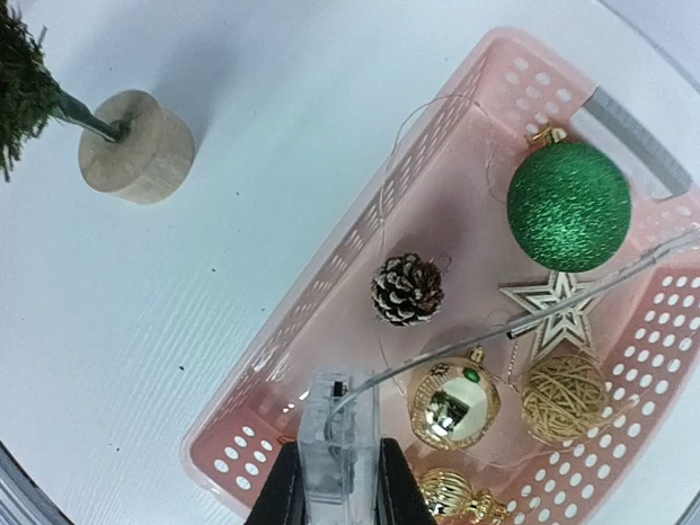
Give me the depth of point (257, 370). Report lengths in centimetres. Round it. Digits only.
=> 21
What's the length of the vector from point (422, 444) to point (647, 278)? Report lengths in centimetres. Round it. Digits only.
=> 21
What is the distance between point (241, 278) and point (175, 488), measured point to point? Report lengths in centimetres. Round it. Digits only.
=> 18
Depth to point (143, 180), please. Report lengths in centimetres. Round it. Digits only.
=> 22
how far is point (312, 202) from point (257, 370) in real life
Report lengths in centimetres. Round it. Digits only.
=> 12
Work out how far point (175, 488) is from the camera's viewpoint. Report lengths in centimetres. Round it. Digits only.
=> 25
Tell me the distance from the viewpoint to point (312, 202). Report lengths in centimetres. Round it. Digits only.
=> 26
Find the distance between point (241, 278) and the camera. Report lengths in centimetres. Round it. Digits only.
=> 26
